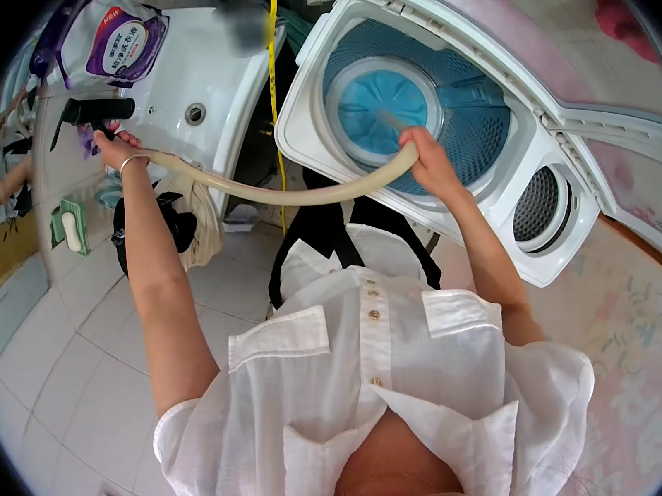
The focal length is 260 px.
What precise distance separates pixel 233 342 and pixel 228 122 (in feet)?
1.293

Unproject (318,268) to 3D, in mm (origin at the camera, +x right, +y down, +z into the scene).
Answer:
(-20, 32, 400)

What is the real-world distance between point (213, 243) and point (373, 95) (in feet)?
2.364

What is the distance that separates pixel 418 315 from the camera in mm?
229

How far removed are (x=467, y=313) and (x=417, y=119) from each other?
2.731ft

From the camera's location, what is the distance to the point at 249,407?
0.174 metres

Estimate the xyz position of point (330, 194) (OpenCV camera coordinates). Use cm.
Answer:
(-0.1, -8.2, 37.9)

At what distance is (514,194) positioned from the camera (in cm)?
41.3

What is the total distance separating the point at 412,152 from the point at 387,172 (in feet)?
0.185

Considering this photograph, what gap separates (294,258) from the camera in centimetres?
44.8

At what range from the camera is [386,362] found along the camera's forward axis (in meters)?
0.194

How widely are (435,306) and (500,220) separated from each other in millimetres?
382

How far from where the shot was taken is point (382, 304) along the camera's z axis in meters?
0.237

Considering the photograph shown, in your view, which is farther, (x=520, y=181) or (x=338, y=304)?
(x=520, y=181)

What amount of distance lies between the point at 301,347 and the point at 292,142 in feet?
1.043

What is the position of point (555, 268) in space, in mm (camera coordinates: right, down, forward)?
(627, 46, 502)

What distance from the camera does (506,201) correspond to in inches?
16.79

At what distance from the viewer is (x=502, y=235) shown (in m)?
0.479

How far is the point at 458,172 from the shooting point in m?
0.612
